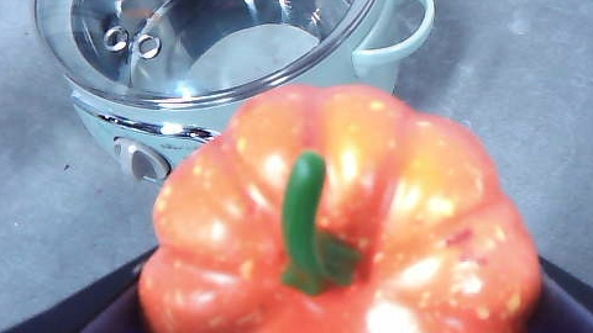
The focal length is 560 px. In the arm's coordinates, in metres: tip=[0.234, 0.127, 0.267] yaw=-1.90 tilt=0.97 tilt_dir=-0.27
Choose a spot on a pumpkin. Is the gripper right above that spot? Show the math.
Pumpkin: pixel (345, 279)
Where the gripper would land: (340, 260)
Offset right in the image ≈ 0.004 m
Offset up in the image ≈ -0.020 m
Image right, in the arm's axes = (cos(yaw), sin(yaw)) = (cos(-1.90), sin(-1.90)) = (-0.323, -0.946)
Image up, in the arm's axes = (-sin(yaw), cos(yaw)) = (0.946, -0.323)
Move = offset right * image right + offset up * image up = 0.004 * (-0.323, -0.946) + (-0.020) * (0.946, -0.323) = (-0.020, 0.003) m
Goal = tip + move = (0.234, 0.127) + (-0.020, 0.003) = (0.214, 0.130) m
Distance to move = sqrt((-0.020)^2 + 0.003^2) = 0.02022 m
Lined up (within 0.02 m)? 0.02022 >= 0.02, so no
